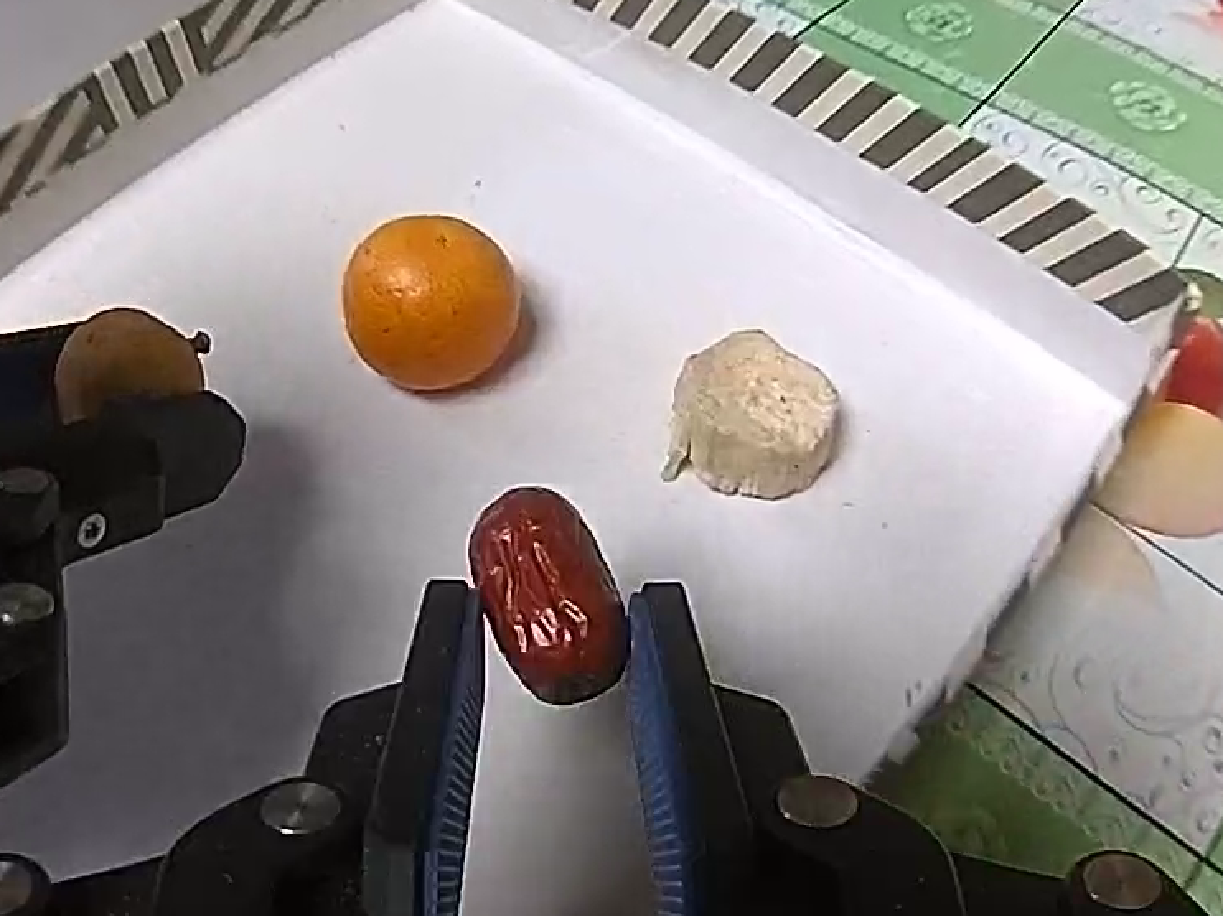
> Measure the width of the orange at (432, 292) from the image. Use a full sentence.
In reality, the orange at (432, 292) is 1.3 inches wide.
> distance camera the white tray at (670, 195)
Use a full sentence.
Looking through the camera, the white tray at (670, 195) is about 9.0 inches away.
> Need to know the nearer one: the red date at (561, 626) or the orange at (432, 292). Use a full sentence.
Of the red date at (561, 626) and the orange at (432, 292), the one in front from the camera's view is the red date.
